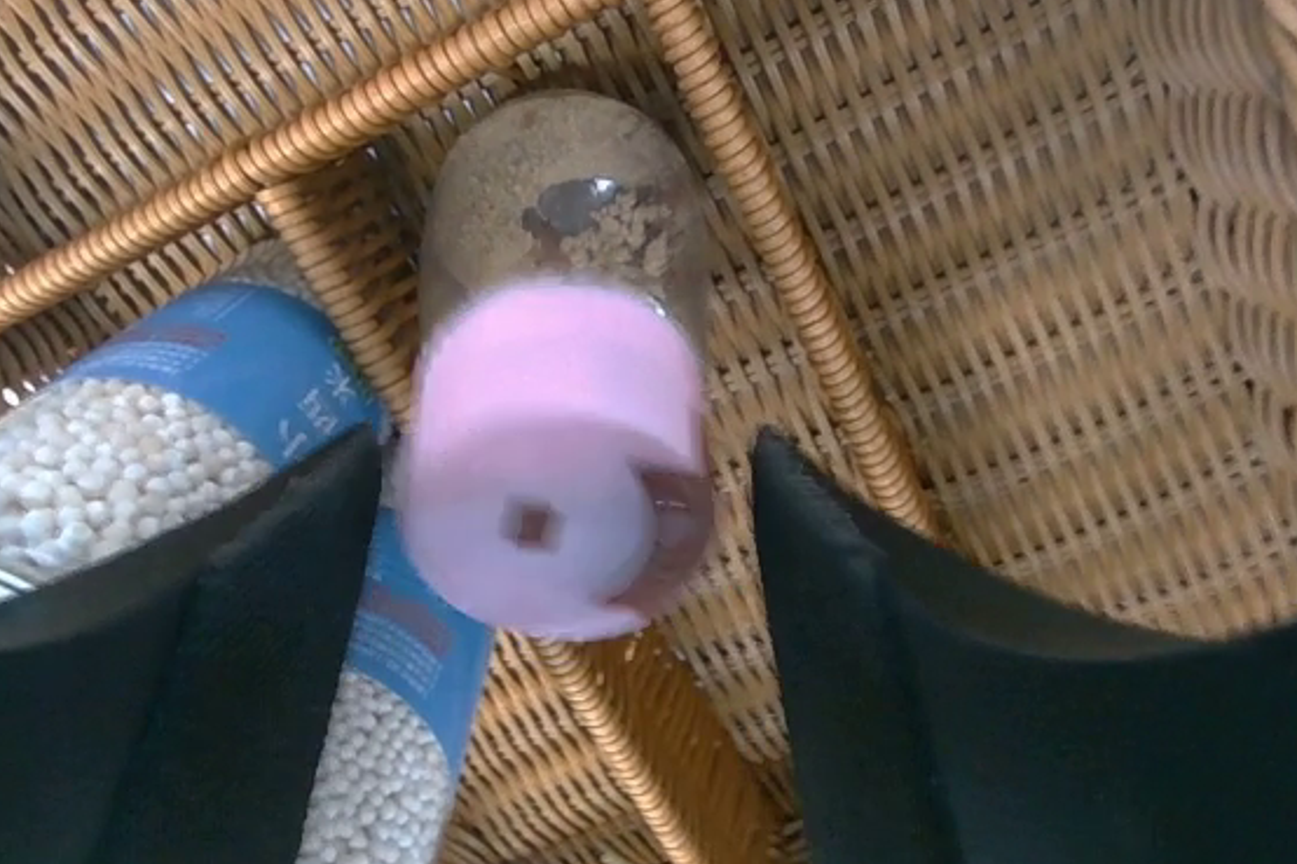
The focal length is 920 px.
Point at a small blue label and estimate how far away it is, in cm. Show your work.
Pixel: (251, 352)
Edges: (146, 321), (386, 425)
Span in pixels = √((386 − 146)² + (425 − 321)²) = 262 px
Physical span ≈ 5.1 cm
Distance from the camera = focal length × physical span / span in pixels = 920 × 5.1 / 262 = 17.9 cm
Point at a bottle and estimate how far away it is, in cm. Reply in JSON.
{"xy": [553, 453], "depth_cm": 11.9}
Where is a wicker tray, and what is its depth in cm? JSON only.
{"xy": [984, 31], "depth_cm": 20.4}
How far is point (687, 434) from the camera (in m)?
0.123
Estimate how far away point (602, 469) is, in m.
0.119
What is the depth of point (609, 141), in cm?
16.4
